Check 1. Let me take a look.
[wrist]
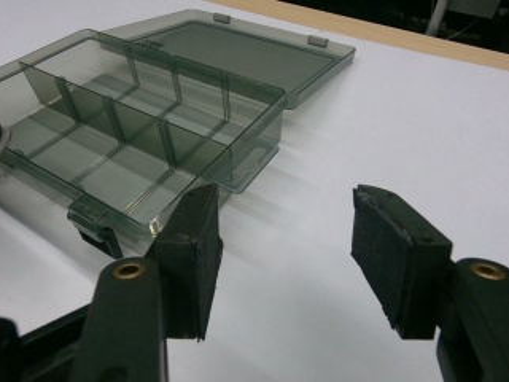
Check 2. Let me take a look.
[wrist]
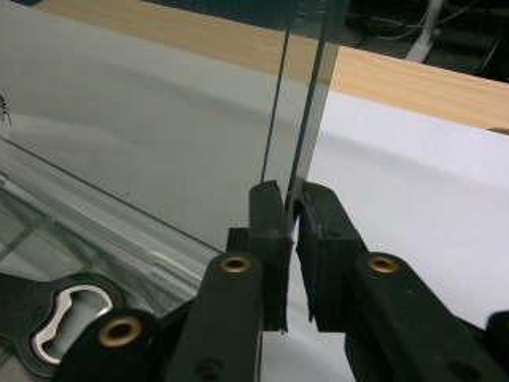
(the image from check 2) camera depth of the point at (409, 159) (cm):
21.0
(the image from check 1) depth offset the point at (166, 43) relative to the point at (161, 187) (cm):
13.5
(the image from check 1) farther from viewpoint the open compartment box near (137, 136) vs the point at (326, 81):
point at (326, 81)
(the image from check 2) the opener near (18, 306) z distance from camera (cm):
15.5
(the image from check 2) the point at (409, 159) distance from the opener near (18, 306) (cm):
22.1
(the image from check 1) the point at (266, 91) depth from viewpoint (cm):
22.7
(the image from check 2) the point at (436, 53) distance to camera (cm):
138.7
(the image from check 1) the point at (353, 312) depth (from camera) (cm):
16.6
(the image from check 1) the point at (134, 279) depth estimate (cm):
6.8
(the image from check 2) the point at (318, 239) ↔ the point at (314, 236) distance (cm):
0.4
